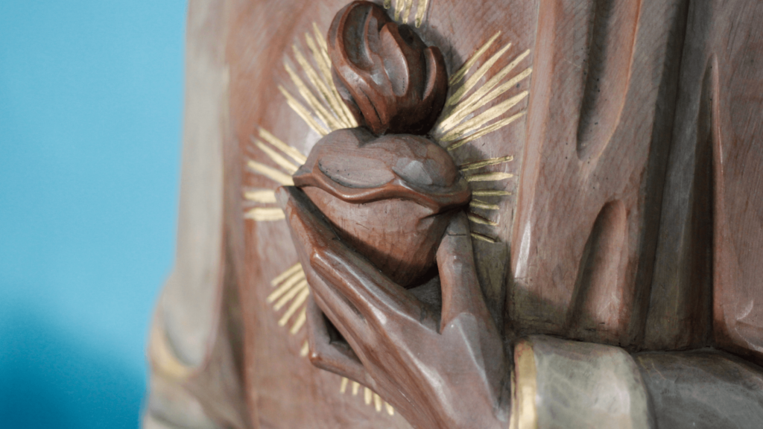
<question>What would you say the width of the carved wooden heart near <385, 196> is? Write numbers in words.</question>
<answer>six centimetres</answer>
